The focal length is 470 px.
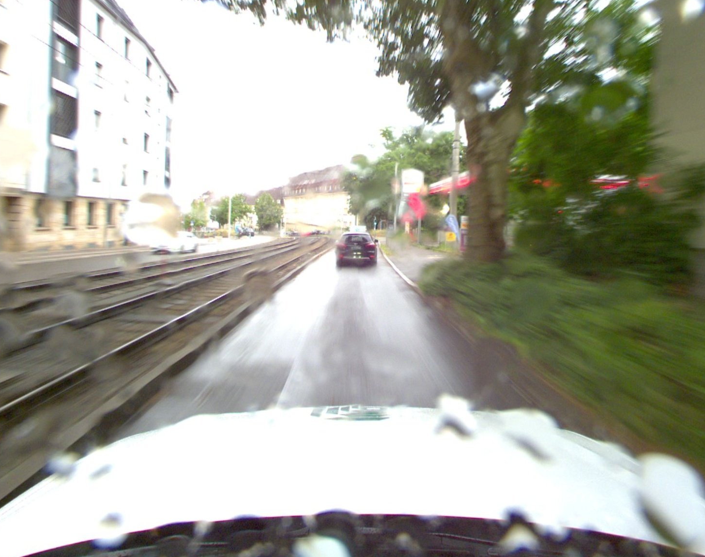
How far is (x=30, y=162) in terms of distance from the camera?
23.4m

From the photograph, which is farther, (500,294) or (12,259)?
(12,259)

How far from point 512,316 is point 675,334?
91.4 inches

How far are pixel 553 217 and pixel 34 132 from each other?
2514 cm

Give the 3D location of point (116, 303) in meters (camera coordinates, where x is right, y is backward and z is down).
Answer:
(-4.83, -9.59, 0.48)

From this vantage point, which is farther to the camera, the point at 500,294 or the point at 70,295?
the point at 70,295

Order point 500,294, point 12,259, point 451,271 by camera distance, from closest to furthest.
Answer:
point 500,294, point 451,271, point 12,259

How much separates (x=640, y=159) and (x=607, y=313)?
7452mm

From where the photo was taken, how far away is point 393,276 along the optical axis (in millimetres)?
15148

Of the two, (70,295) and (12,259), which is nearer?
(70,295)

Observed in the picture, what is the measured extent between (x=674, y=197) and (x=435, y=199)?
50.9 meters

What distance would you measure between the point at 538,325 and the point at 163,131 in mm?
46439

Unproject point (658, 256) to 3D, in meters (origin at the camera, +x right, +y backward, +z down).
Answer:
(6.31, -9.84, -0.48)

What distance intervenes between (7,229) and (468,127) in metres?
24.0

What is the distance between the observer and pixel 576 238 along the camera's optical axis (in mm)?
12912

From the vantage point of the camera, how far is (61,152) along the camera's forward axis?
26.1m

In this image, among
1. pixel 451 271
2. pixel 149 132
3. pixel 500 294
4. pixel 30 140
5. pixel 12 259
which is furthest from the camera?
pixel 149 132

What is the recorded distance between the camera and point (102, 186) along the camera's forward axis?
101ft

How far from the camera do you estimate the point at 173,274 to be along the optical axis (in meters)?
15.7

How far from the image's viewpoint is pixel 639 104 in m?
13.0

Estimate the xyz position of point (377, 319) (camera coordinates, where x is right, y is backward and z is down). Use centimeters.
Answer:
(41, -792, 65)

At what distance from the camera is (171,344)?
21.1ft

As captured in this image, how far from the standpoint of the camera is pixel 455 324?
289 inches
